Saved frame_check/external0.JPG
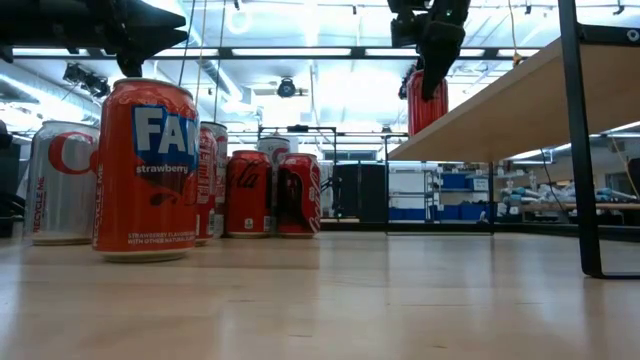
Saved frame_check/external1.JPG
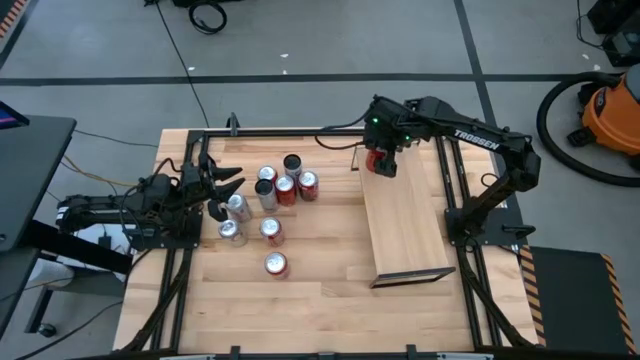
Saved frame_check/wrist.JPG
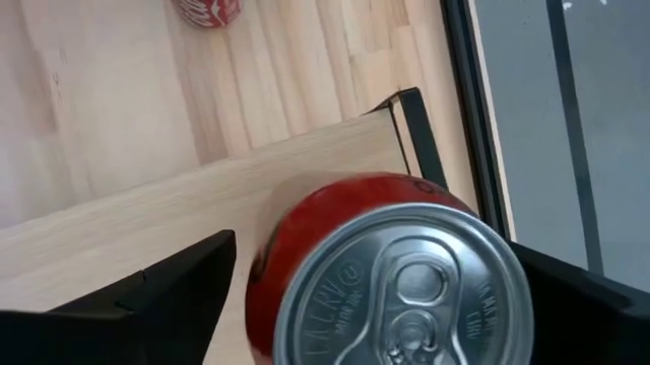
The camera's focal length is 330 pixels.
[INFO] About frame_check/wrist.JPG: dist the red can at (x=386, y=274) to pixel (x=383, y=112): 13.7 cm.
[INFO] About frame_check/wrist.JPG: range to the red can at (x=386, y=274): 7.1 cm.
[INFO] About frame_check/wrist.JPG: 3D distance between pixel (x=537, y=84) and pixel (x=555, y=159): 31.5 cm.
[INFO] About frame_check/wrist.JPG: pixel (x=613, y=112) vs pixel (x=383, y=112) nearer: Pixel (x=383, y=112).
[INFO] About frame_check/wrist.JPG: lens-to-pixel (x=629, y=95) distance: 139.4 cm.
